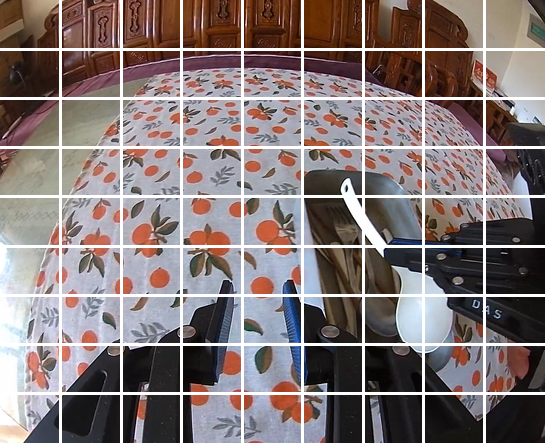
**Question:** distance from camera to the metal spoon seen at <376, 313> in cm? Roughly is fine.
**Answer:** around 20 centimetres

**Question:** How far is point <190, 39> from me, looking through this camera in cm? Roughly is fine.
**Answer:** around 89 centimetres

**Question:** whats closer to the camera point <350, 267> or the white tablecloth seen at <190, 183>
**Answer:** point <350, 267>

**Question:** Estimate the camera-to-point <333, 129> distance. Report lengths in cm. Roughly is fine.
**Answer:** around 38 centimetres

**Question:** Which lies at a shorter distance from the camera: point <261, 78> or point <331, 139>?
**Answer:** point <331, 139>

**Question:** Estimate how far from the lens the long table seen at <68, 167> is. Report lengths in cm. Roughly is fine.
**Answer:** around 29 centimetres

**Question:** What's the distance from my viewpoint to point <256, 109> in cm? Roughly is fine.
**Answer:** around 40 centimetres

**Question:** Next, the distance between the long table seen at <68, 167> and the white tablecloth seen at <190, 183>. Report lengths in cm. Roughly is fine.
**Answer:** around 25 centimetres

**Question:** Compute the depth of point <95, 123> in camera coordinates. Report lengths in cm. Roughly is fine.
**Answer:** around 36 centimetres

